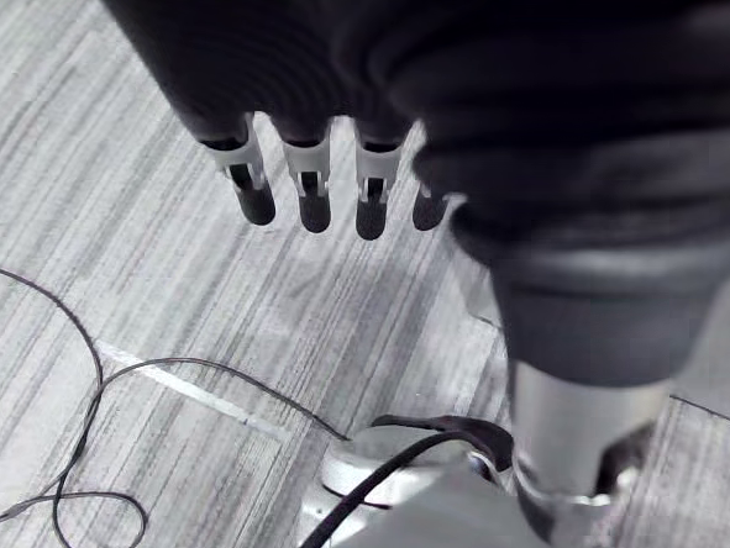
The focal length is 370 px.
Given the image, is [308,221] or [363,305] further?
[363,305]

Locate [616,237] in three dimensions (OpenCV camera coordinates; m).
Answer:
(0.041, -0.006, 0.061)

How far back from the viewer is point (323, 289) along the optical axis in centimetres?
53.3

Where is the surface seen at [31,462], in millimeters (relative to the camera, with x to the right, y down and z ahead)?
(-445, 251, 482)

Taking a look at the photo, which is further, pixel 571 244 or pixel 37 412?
pixel 37 412

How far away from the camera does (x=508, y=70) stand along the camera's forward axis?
0.057 m

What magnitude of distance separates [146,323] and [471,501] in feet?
1.627

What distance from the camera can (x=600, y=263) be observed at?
6.2cm

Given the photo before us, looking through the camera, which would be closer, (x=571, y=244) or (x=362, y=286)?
(x=571, y=244)

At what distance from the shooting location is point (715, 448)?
0.461 m

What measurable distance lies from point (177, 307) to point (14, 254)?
0.869 ft

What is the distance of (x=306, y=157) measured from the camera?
15.6cm

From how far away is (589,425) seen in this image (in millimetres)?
59

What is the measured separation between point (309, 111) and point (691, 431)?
0.626m

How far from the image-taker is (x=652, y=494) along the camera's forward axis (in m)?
0.449

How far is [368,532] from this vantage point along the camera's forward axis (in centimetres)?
16.6

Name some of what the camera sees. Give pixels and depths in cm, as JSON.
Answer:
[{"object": "grey plank floor", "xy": [108, 267], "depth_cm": 54.6}]
